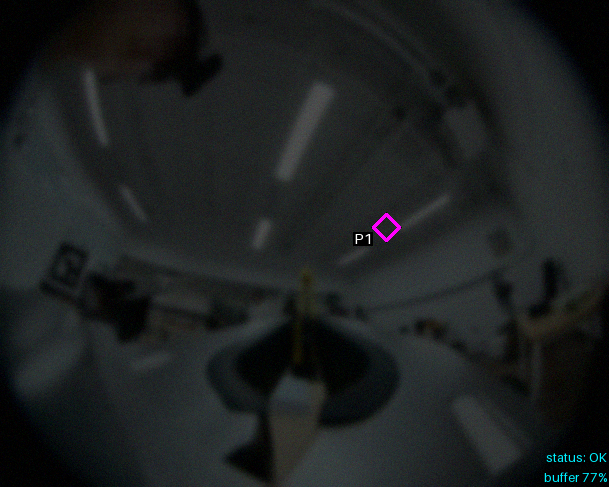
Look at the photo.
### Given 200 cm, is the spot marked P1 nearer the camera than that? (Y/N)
N

